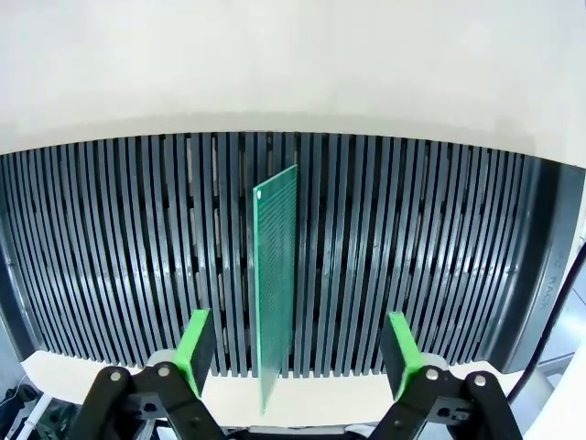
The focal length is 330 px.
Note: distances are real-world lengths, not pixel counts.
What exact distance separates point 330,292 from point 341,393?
0.400ft

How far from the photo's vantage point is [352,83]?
0.190 metres

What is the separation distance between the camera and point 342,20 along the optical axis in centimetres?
17.6

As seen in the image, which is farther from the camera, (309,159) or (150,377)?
(309,159)

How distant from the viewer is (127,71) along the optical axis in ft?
0.593

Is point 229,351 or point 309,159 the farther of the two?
point 229,351

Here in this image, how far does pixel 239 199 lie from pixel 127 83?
0.111 m

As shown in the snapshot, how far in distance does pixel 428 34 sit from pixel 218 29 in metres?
0.138

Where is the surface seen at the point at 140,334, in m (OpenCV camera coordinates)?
(-0.114, 0.079, 0.219)

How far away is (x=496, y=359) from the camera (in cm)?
22.6

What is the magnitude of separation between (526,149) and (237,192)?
0.721 feet

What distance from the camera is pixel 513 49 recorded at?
180mm

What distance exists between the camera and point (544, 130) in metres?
0.201

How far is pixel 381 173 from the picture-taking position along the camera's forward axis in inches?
7.40

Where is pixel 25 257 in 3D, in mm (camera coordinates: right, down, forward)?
(-211, 22, 196)

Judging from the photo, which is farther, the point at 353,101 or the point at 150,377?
the point at 353,101

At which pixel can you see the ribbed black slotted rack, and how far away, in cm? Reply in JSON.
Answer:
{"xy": [412, 256], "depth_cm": 20.9}

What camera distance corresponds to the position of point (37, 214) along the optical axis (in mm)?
186
